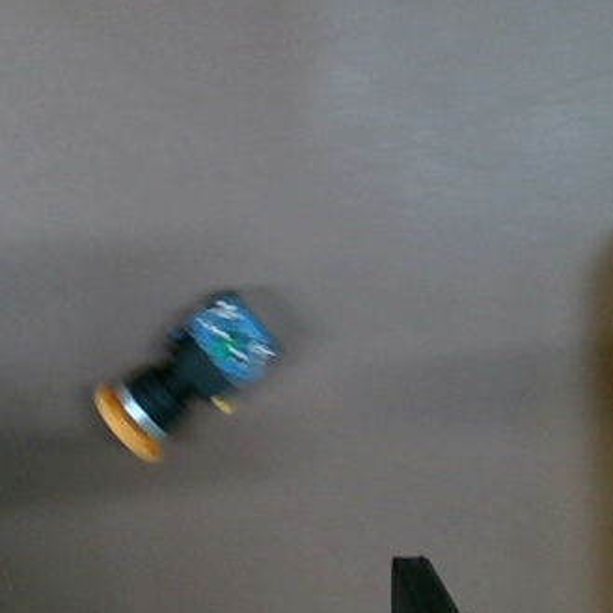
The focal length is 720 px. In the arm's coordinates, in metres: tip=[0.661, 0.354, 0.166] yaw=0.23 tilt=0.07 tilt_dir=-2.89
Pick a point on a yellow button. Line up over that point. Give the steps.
Yellow button: at (187, 367)
Going straight down, the gripper lands at: (225, 399)
Error right in the picture ≈ -0.015 m
Error up in the picture ≈ 0.018 m
Picture right, in the arm's axes = (cos(yaw), sin(yaw)) = (cos(0.23), sin(0.23)) = (0.974, 0.228)
Picture up, in the arm's axes = (-sin(yaw), cos(yaw)) = (-0.228, 0.974)
Move = error right × picture right + error up × picture up = -0.015 × (0.974, 0.228) + 0.018 × (-0.228, 0.974) = (-0.019, 0.014) m
Goal = tip + move = (0.661, 0.354) + (-0.019, 0.014) = (0.642, 0.368) m
Length of the move = √((-0.019)² + 0.014²) = 0.024 m
Lined up before moving (within 0.02 m)? 0.024 ≥ 0.02, so no
